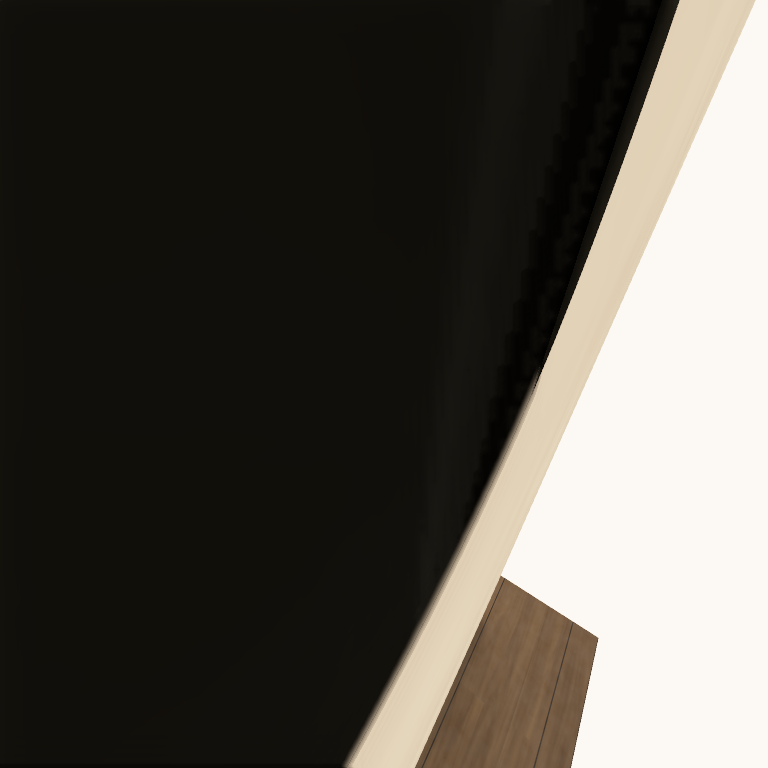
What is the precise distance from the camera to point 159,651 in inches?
4.57

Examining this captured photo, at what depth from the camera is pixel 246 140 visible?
0.261ft

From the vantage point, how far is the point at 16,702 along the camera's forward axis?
0.274 feet

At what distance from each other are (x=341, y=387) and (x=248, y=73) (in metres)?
0.099

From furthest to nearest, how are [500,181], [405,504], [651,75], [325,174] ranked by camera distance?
[651,75]
[405,504]
[500,181]
[325,174]

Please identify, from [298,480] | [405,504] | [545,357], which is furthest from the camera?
[545,357]

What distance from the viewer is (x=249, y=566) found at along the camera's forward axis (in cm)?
14.0

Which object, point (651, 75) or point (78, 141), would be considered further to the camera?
point (651, 75)

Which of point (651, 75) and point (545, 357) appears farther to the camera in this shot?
point (545, 357)

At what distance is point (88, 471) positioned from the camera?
78 millimetres

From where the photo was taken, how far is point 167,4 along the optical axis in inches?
2.39

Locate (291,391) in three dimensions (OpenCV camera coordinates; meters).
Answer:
(-0.032, 0.003, 0.122)

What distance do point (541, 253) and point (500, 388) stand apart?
15.5cm

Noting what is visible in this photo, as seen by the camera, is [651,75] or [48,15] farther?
[651,75]

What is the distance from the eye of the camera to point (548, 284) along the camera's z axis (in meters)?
0.431

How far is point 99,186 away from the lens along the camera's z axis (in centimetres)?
6.2

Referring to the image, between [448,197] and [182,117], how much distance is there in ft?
0.395

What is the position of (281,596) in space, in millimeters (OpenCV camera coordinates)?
(-49, 103, 170)

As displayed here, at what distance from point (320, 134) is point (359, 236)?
3.3 centimetres

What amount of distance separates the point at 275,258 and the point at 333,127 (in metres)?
0.040

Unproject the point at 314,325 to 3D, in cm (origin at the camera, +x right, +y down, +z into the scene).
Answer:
(-2.4, -2.0, 12.0)

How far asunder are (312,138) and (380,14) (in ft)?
0.133

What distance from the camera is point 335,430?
0.508 ft
